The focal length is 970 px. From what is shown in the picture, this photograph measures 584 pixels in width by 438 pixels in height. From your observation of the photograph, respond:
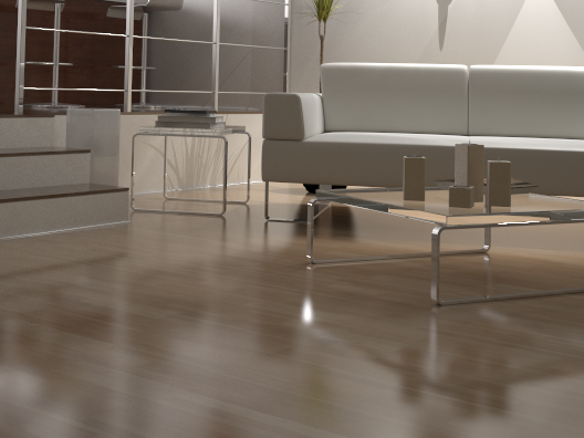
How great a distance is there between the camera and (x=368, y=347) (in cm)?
235

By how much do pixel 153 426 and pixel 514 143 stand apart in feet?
9.11

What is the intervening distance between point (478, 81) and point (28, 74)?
9.93 ft

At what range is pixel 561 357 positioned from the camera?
2345 mm

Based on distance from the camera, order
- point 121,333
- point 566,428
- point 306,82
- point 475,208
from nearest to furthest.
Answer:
point 566,428, point 121,333, point 475,208, point 306,82

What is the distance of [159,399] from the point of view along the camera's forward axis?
1.91 metres

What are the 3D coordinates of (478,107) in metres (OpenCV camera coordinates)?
(0.89, -0.54, 4.71)

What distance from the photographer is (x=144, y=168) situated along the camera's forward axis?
5.37 metres

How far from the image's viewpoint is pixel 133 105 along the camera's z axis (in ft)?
20.9

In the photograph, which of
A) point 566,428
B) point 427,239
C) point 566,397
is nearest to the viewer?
point 566,428

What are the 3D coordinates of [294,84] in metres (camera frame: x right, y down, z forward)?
(0.02, -0.89, 6.44)

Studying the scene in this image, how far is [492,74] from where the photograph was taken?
473 cm

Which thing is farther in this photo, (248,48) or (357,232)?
(248,48)

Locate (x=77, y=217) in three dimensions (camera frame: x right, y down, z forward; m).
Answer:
(-0.88, 0.00, 3.99)

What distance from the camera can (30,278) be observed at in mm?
2982

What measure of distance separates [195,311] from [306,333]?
13.6 inches

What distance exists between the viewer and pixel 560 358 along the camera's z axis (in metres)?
2.34

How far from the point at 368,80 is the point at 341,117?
233 mm

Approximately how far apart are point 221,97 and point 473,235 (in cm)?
300

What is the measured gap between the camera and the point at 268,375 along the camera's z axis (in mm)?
2101

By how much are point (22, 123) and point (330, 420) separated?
2890 mm

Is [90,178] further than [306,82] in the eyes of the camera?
No

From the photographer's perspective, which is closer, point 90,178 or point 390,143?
point 390,143
